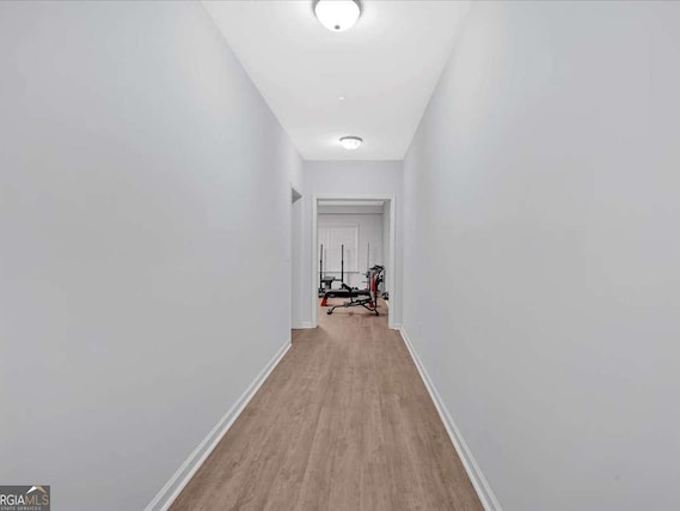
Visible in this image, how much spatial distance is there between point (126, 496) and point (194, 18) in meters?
2.31

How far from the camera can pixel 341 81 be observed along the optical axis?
9.81ft

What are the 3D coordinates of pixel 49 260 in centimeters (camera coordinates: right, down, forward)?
(-89, 1, 113)

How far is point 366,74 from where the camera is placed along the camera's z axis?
2849mm

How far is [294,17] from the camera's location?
2146 millimetres

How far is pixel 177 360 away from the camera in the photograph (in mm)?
1874

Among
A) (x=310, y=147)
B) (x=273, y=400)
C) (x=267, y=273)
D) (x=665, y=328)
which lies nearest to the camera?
(x=665, y=328)

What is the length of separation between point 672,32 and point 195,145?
2.03 meters

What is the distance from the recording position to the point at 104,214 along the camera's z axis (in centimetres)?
135

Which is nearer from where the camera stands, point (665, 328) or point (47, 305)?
point (665, 328)

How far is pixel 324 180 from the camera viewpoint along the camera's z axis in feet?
18.1

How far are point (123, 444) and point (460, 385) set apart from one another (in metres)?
1.77

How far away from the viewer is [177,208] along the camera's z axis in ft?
6.12

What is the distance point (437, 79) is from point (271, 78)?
4.48 feet

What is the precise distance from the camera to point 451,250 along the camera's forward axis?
8.17ft

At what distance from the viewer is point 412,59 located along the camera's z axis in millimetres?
2579

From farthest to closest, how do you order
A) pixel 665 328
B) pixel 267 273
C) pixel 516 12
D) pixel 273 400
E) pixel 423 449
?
1. pixel 267 273
2. pixel 273 400
3. pixel 423 449
4. pixel 516 12
5. pixel 665 328

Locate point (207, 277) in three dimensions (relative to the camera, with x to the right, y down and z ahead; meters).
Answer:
(-0.81, 0.13, 2.22)

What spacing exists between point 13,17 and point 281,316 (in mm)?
3445

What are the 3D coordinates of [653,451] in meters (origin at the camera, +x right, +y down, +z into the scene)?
(0.67, 0.42, 0.73)

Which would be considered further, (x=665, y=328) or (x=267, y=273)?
(x=267, y=273)

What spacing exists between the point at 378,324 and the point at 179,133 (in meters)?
4.62

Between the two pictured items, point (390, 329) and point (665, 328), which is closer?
point (665, 328)
